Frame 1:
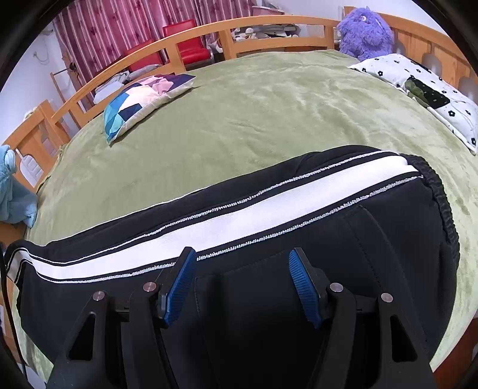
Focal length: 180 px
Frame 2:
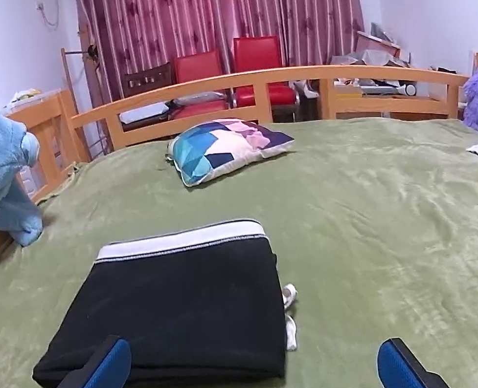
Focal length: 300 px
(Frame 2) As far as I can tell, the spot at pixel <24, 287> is 542 mm from the camera.
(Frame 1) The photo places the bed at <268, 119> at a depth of 334 mm.
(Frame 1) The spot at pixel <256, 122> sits 335 mm from the camera.
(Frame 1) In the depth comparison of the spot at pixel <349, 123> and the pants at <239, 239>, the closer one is the pants at <239, 239>.
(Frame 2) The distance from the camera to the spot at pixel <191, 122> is 1270 mm.
